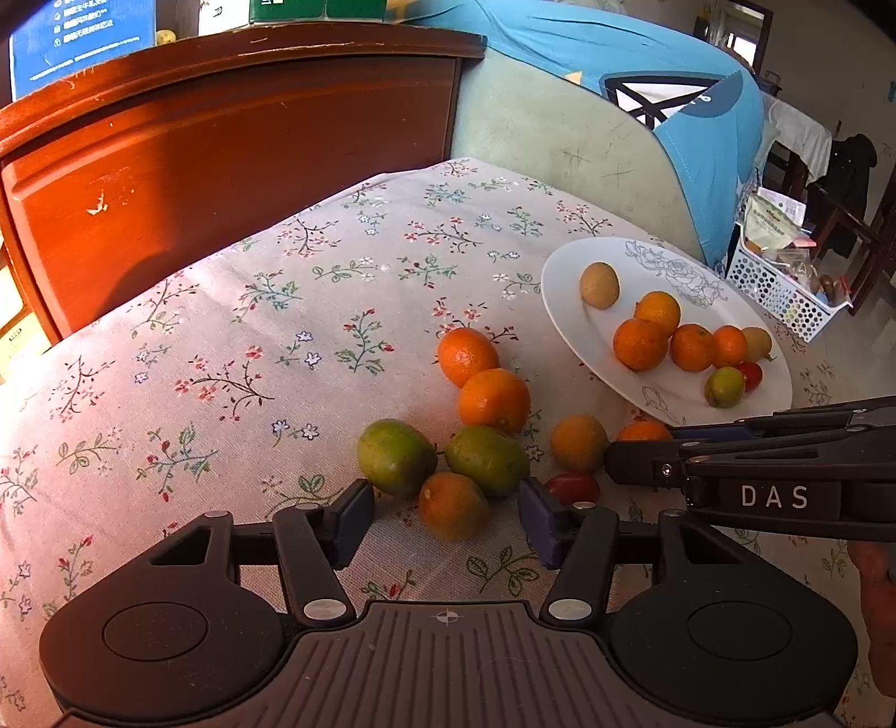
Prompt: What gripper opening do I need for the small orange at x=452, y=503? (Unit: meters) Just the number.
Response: 0.029

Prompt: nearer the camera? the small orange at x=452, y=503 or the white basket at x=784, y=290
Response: small orange

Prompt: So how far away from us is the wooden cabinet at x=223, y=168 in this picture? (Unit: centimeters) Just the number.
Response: 24.8

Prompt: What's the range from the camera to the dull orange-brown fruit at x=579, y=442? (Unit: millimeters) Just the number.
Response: 178

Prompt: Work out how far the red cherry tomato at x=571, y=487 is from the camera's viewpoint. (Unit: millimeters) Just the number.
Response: 163

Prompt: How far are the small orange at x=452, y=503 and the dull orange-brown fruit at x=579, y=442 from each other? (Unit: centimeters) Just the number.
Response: 6.7

